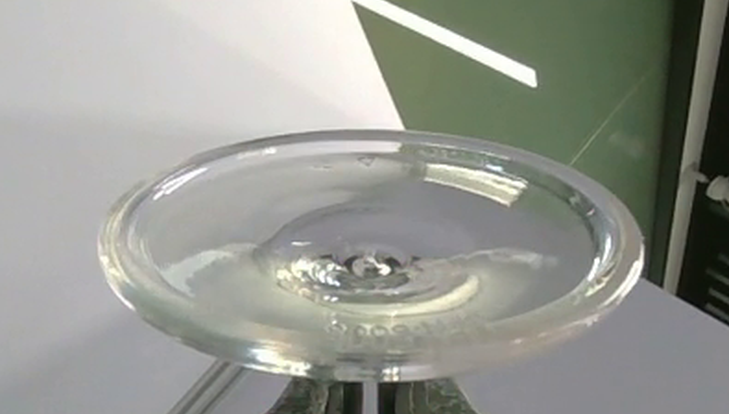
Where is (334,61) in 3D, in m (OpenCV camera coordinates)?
(-0.034, -0.169, 0.948)

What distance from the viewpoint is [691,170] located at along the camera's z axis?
2396mm

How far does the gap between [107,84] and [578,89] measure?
140.9 centimetres

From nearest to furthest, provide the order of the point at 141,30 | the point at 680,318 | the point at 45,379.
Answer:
the point at 141,30
the point at 45,379
the point at 680,318

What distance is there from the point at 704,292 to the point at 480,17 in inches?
79.06

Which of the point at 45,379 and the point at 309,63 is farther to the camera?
the point at 309,63

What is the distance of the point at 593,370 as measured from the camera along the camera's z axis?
890 millimetres

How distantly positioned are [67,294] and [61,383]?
0.383ft

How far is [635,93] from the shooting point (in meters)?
2.10

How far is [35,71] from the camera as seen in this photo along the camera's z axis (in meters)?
0.67

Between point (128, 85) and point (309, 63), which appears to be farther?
point (309, 63)

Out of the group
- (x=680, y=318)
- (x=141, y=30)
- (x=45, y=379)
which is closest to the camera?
(x=141, y=30)

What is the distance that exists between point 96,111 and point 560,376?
1.863 feet

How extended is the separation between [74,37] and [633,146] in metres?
1.85

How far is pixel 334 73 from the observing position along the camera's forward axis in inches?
37.70

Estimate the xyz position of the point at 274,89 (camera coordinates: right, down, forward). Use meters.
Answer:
(-0.099, -0.128, 0.892)

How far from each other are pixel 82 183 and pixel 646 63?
1.71m

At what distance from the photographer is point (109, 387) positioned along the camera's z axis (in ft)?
2.99

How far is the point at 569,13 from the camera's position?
1.76 meters

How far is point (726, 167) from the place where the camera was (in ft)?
7.96

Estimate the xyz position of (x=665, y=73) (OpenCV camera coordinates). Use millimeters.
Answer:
(824, -364, 2168)

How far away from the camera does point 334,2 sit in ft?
2.97
